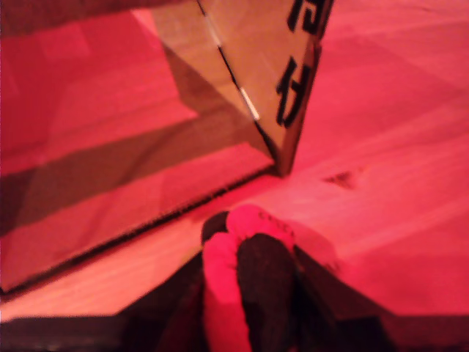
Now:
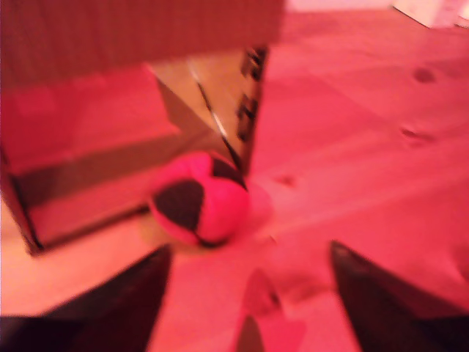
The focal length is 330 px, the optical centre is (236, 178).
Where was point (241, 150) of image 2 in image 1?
moved
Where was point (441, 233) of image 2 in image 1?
out of view
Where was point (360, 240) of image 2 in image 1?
[417, 189]
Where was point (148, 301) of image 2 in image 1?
on the gripper
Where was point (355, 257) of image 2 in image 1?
on the gripper
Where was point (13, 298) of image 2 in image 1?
out of view
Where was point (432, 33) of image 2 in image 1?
out of view
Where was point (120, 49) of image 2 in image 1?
out of view
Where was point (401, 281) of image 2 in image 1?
on the gripper
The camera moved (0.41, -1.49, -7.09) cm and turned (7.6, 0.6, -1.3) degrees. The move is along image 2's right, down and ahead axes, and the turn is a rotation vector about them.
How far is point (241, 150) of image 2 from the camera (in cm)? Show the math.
Same point in image 1: it moved, so can't triangulate
Depth by eye ~ 23.9 cm
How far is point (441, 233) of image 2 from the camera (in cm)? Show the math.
Same point in image 1: out of view, so can't triangulate
Depth by eye ~ 26.8 cm
